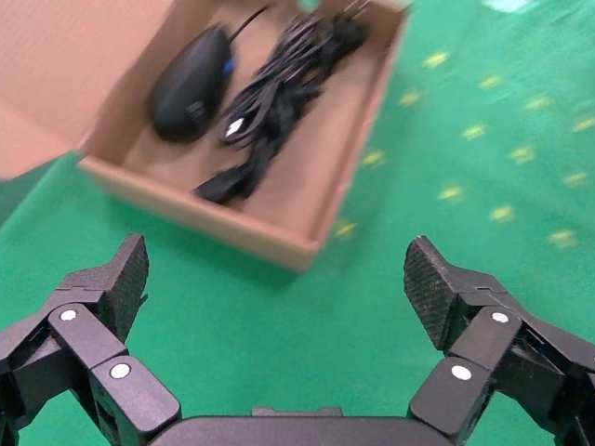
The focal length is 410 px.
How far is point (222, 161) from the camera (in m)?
0.331
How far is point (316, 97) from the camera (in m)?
0.335
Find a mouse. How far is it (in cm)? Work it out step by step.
Location: (191, 84)
Opposite edges: (164, 138), (223, 28)
Apparent span = √((223 − 164)² + (138 − 28)²) = 125 px
Actual span ≈ 9.8 cm
Depth = focal length × actual span / apparent span = 410 × 9.8 / 125 = 32.1 cm
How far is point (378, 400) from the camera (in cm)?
27.2
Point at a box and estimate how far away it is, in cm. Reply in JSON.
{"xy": [6, 92], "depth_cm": 25.6}
